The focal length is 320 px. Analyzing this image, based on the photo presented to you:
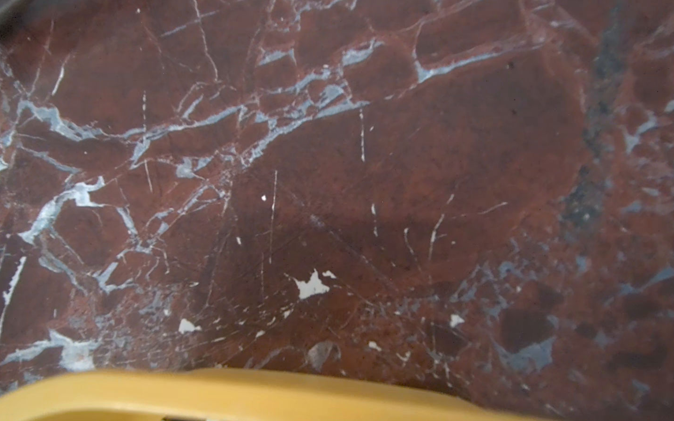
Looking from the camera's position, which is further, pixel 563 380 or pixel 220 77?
pixel 220 77

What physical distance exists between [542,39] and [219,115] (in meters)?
0.132

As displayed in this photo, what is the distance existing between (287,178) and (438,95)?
68mm

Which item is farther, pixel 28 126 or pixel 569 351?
pixel 28 126

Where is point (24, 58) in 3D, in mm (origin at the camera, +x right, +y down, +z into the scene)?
(-151, -69, 141)

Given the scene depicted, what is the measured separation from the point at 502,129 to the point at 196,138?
122 mm

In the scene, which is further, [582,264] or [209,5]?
[209,5]

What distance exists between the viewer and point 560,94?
0.134 meters

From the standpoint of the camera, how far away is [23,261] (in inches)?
4.67

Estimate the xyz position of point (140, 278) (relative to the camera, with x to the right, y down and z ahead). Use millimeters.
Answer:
(-79, 26, 117)

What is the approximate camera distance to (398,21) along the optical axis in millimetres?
143

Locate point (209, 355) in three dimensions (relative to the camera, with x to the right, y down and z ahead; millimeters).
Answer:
(-48, 51, 111)

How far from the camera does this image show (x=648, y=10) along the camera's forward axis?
0.142 meters

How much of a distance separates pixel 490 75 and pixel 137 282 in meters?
0.160

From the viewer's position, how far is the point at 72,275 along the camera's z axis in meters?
0.117

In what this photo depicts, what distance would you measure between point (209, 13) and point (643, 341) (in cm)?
20.4

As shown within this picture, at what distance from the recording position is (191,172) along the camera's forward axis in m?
0.127

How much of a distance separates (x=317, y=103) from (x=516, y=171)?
80 millimetres

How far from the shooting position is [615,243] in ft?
0.396

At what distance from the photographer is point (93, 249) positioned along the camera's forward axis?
0.393 feet

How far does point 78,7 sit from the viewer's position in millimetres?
147
